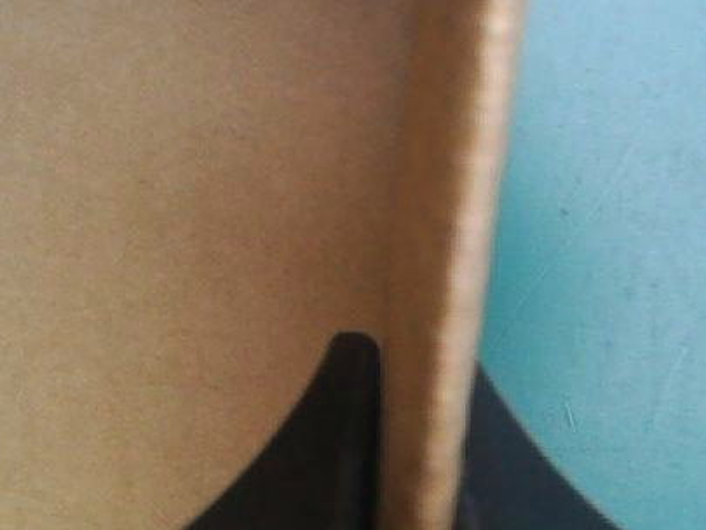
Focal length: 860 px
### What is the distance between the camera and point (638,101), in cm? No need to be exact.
Approx. 23 centimeters

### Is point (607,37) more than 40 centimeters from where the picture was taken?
No

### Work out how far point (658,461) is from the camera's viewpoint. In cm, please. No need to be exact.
Approx. 24 centimeters

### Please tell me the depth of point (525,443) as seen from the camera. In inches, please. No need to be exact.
Approx. 4 inches

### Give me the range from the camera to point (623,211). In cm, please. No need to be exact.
Approx. 24 centimeters

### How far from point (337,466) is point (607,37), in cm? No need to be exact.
Approx. 18 centimeters

